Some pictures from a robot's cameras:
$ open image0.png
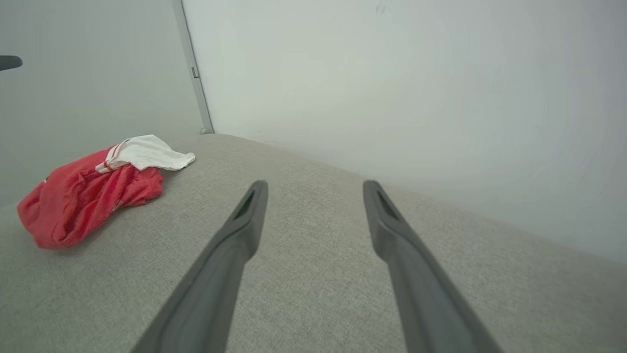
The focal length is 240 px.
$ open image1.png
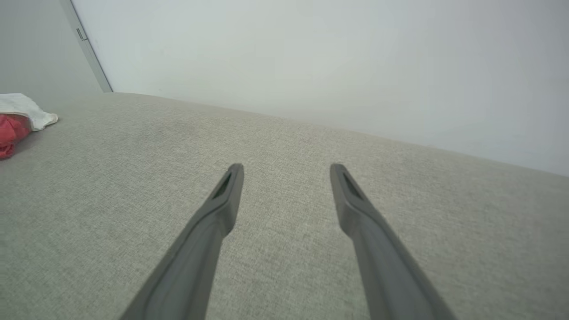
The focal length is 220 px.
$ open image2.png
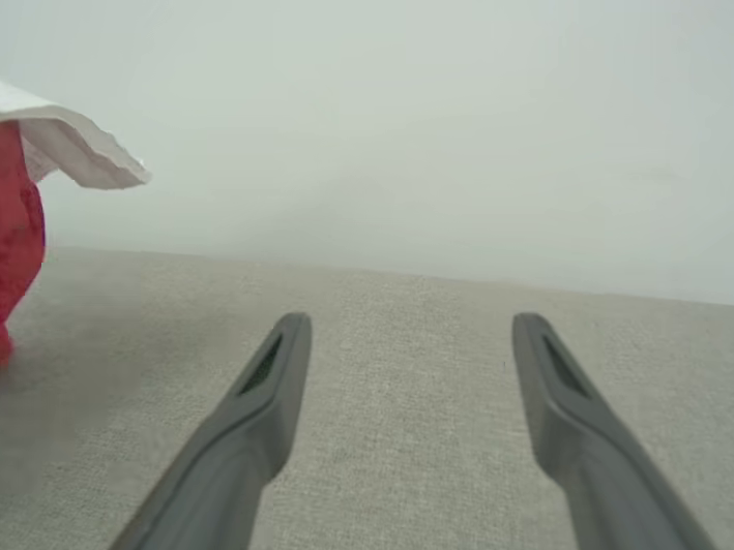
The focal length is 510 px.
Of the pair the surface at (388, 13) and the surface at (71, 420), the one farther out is the surface at (388, 13).
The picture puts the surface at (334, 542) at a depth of twenty-three centimetres.
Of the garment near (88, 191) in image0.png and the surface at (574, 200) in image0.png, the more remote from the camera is the surface at (574, 200) in image0.png.
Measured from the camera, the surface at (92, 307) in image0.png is twenty centimetres away.
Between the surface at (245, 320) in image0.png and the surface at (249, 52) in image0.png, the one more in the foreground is the surface at (245, 320) in image0.png.
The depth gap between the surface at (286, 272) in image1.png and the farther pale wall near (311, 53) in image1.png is thirty centimetres.
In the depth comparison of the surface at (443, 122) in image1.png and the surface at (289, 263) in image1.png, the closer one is the surface at (289, 263) in image1.png.
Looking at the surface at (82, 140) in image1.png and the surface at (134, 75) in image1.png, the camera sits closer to the surface at (82, 140) in image1.png.
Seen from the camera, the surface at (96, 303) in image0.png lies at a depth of twenty-one centimetres.
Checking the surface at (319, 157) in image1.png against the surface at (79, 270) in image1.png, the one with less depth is the surface at (79, 270) in image1.png.
